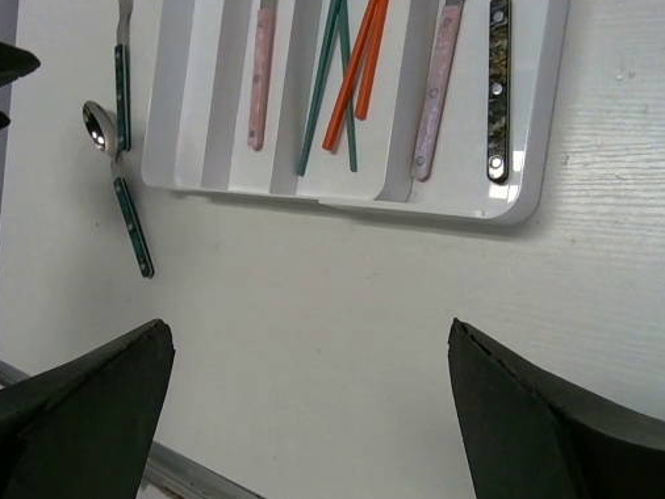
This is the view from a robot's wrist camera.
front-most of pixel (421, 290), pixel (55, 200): pixel (421, 290)
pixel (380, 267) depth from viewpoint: 37.2 cm
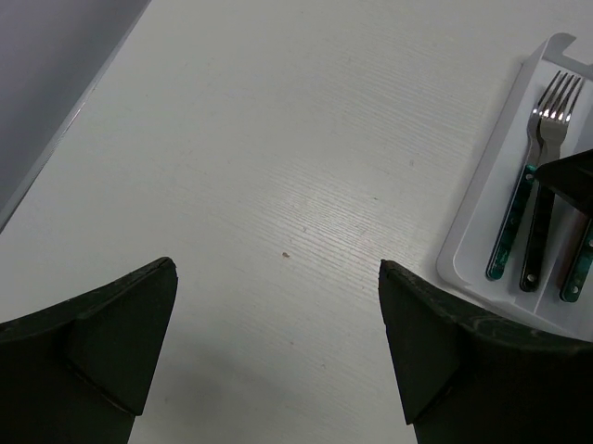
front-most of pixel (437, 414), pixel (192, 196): pixel (437, 414)
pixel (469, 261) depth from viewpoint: 33.9 cm
